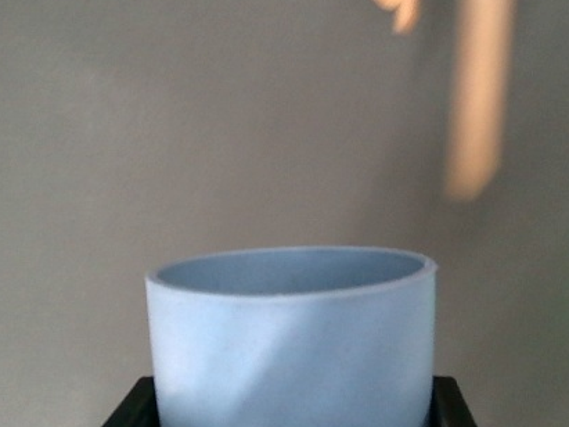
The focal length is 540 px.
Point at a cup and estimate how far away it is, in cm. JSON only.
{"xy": [292, 351], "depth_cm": 11.0}
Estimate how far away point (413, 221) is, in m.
0.558
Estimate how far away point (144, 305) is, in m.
0.641
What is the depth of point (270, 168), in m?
0.531
